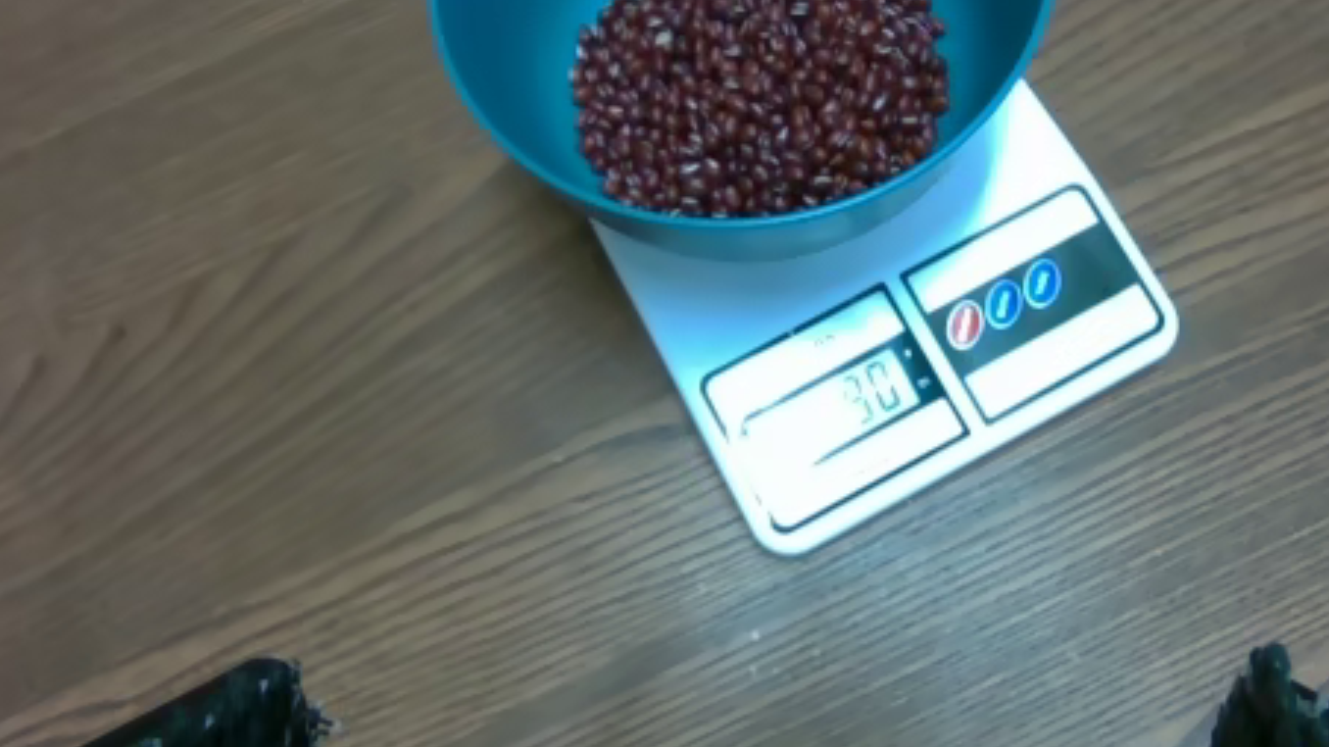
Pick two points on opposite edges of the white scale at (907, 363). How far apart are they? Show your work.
Actual span ≈ 15.1 cm
Edge pixels: (685, 398), (1098, 186)
Apparent span = √((1098 − 685)² + (398 − 186)²) = 464 px
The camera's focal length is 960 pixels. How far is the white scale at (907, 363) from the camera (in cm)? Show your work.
Distance from the camera = focal length × actual span / apparent span = 960 × 15.1 / 464 = 31.2 cm
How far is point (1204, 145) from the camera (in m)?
0.337
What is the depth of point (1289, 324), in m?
0.316
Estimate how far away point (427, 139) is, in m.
0.361
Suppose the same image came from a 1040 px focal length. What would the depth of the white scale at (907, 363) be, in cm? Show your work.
Distance from the camera = focal length × actual span / apparent span = 1040 × 15.1 / 464 = 33.8 cm
